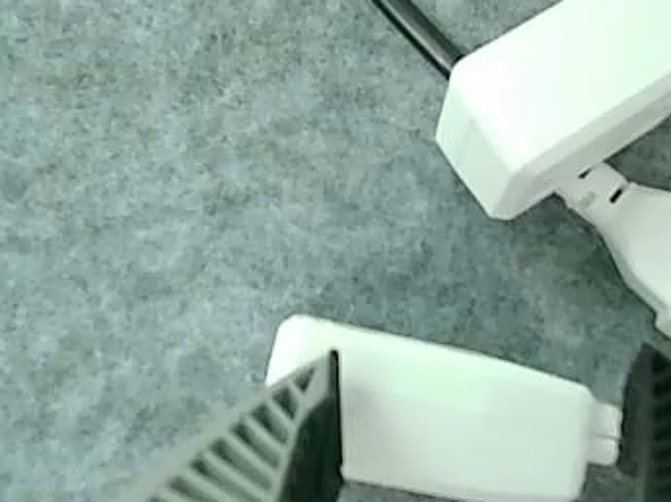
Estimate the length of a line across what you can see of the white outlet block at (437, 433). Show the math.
Actual span ~ 2.2 cm
Endpoints: (424, 495), (456, 348)
Span in pixels = sqrt((456 - 424)**2 + (495 - 348)**2) = 150 px
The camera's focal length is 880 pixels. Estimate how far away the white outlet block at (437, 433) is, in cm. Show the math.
Depth = focal length * actual span / span in pixels = 880 * 2.2 / 150 = 12.9 cm
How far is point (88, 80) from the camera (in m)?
0.156
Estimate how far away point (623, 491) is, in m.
0.160
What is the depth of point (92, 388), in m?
0.150
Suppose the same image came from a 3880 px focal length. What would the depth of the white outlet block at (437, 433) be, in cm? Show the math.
Depth = focal length * actual span / span in pixels = 3880 * 2.2 / 150 = 56.9 cm
